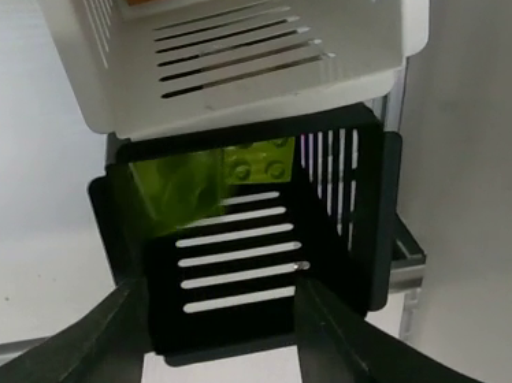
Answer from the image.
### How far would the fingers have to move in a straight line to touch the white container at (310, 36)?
The fingertips are 3.2 inches from the white container at (310, 36).

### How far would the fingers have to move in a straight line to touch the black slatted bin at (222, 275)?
The fingertips are 2.4 inches from the black slatted bin at (222, 275).

